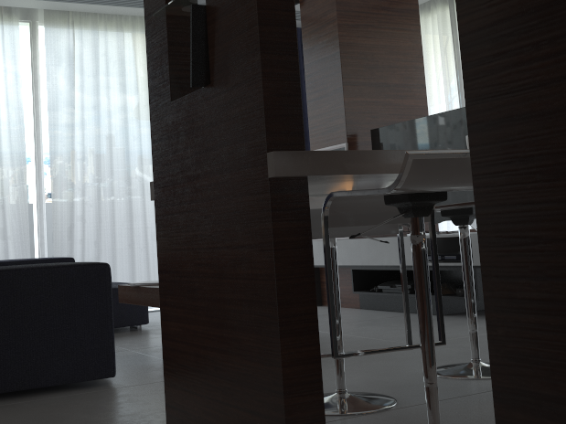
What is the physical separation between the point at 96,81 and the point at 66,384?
3.83 meters

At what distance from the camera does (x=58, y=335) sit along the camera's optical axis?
320cm

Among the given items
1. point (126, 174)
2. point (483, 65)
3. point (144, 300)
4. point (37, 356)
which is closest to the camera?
point (483, 65)

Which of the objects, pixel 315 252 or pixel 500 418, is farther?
pixel 315 252

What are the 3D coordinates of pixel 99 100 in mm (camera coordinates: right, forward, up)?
(-1554, 6703, 945)

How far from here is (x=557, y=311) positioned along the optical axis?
47.2 inches

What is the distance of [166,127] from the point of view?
2404 millimetres

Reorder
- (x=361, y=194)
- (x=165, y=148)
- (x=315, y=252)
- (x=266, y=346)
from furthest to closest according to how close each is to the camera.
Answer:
(x=315, y=252), (x=165, y=148), (x=361, y=194), (x=266, y=346)

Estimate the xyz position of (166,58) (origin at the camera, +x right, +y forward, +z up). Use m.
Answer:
(-0.35, 2.38, 0.46)

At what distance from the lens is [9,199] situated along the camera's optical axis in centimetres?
640

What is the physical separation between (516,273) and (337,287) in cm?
149

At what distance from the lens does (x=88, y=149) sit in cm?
672

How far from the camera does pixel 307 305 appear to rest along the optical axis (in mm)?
1925

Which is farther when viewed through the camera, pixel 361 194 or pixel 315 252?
pixel 315 252

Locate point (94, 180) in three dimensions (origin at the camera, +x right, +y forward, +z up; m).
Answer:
(-1.58, 6.68, 0.26)

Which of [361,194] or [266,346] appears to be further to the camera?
[361,194]

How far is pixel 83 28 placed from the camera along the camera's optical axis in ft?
22.1

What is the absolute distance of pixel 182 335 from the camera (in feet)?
7.75

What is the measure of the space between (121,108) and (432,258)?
4.85 m

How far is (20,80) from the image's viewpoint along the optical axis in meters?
6.46

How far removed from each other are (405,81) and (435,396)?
4399 mm

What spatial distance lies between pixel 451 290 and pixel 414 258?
121 inches

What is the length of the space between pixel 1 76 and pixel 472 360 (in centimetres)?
471
